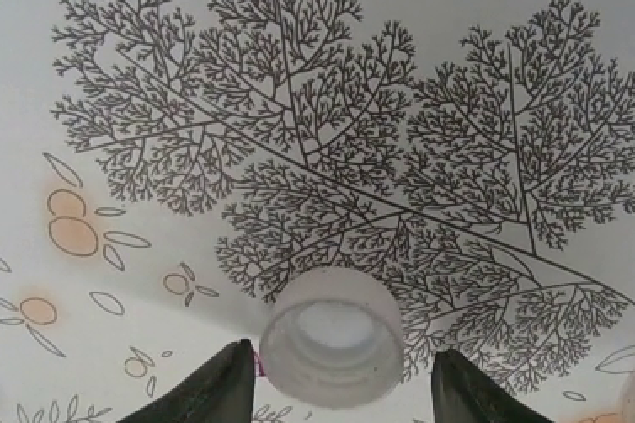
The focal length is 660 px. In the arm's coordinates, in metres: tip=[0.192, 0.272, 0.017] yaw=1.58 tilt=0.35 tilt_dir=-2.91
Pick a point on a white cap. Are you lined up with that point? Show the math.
White cap: at (332, 336)
Spot straight below the gripper: (341, 354)
Offset right in the picture ≈ -0.002 m
Offset up in the picture ≈ 0.004 m
Picture right, in the arm's axes = (cos(yaw), sin(yaw)) = (cos(1.58), sin(1.58)) = (-0.009, 1.000)
Picture up, in the arm's axes = (-sin(yaw), cos(yaw)) = (-1.000, -0.009)
Move = offset right × picture right + offset up × picture up = -0.002 × (-0.009, 1.000) + 0.004 × (-1.000, -0.009) = (-0.004, -0.002) m
Target = tip + move = (0.192, 0.272) + (-0.004, -0.002) = (0.188, 0.270) m
Length of the move = √((-0.004)² + (-0.002)²) = 0.004 m
Lined up (within 0.02 m)? 0.004 < 0.02, so yes
